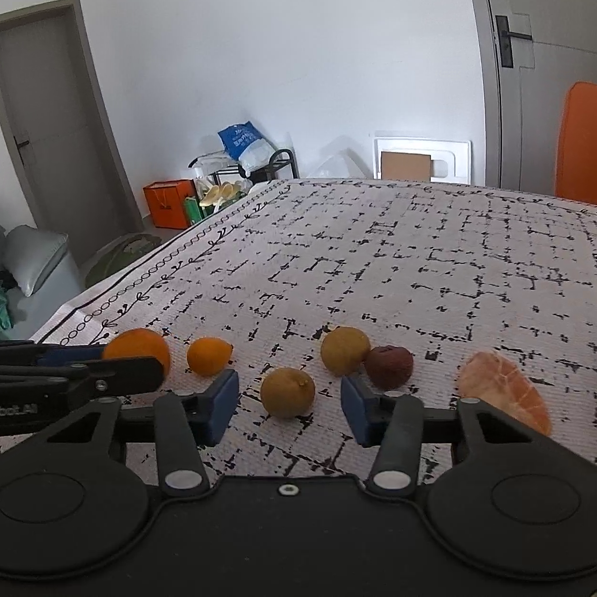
> How far should the jaws open to grab the brown round fruit at [287, 391]? Roughly is fine.
1 inch.
> How far does the camera sit from the brown round fruit at [287, 391]?
A) 13 inches
B) 3 inches
C) 7 inches
D) 2 inches
C) 7 inches
